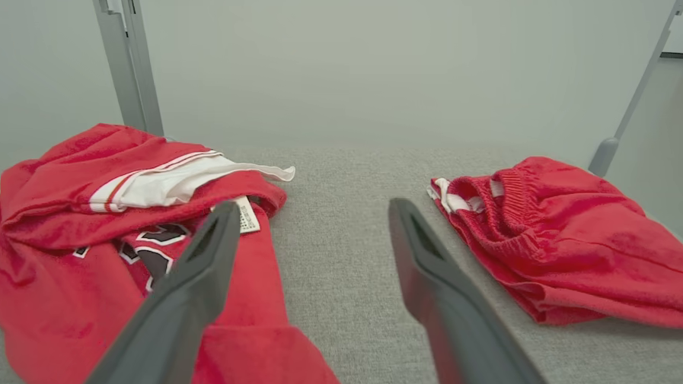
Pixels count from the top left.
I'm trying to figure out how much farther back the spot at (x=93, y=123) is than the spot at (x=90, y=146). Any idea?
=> 372 millimeters.
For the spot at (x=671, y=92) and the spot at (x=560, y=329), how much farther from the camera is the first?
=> 1906 millimeters.
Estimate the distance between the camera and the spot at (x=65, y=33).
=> 584 millimeters.
